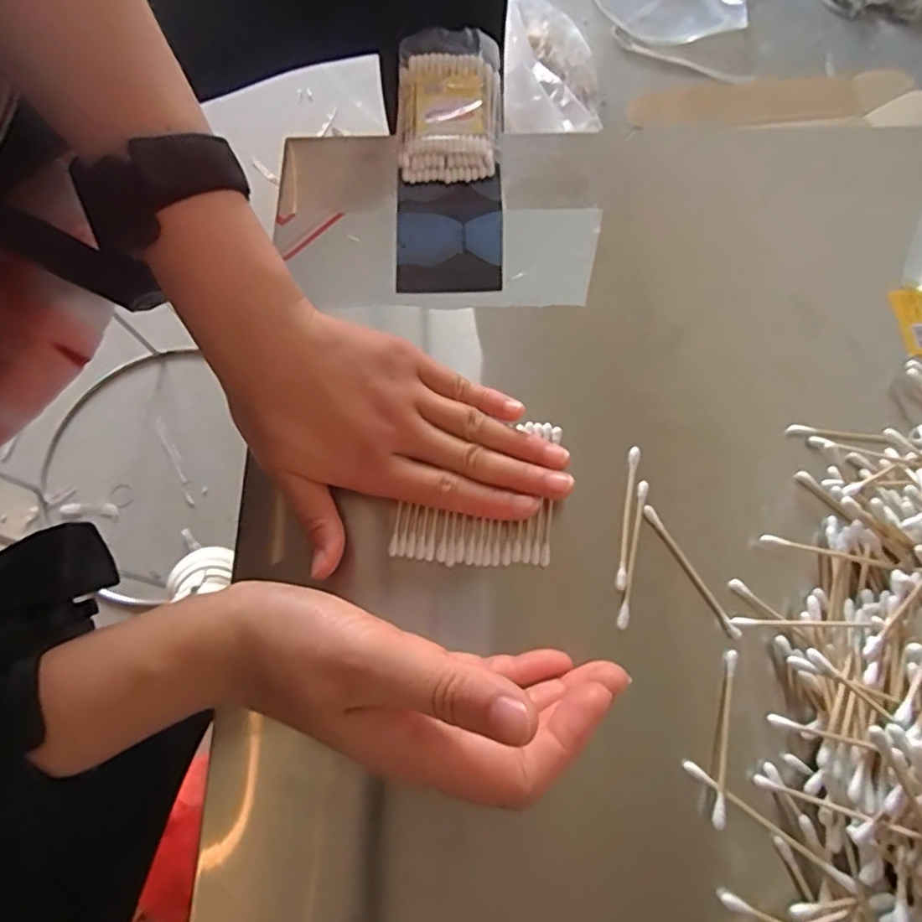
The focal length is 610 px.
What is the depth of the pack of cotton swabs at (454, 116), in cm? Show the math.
Edges: (446, 29), (446, 184)
True span ≈ 9.7 cm
Apparent span = 184 − 29 = 155 px
Depth = focal length × true span / apparent span = 610 × 9.7 / 155 = 38.2 cm
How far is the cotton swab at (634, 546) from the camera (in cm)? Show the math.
Edges: (643, 480), (621, 630)
True span ≈ 7.3 cm
Apparent span = √((643 − 621)² + (630 − 480)²) = 152 px
Depth = focal length × true span / apparent span = 610 × 7.3 / 152 = 29.3 cm
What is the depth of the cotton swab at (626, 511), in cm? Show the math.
Edges: (635, 446), (620, 592)
True span ≈ 7.2 cm
Apparent span = √((635 − 620)² + (592 − 446)²) = 147 px
Depth = focal length × true span / apparent span = 610 × 7.2 / 147 = 29.9 cm
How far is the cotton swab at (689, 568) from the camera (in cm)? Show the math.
Edges: (643, 506), (737, 640)
True span ≈ 7.8 cm
Apparent span = √((737 − 643)² + (640 − 506)²) = 164 px
Depth = focal length × true span / apparent span = 610 × 7.8 / 164 = 29.0 cm
